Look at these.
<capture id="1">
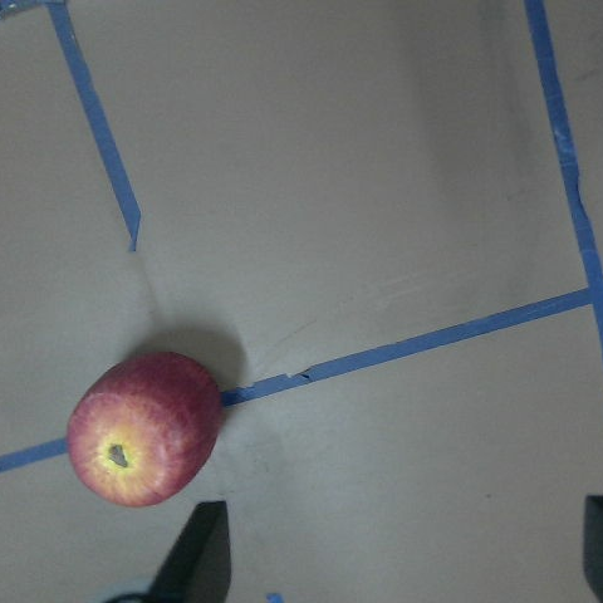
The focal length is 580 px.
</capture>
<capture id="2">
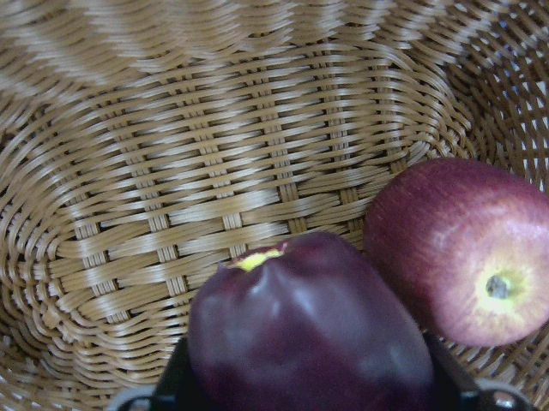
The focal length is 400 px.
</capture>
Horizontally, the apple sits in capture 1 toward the left.
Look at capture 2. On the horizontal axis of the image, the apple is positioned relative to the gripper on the right.
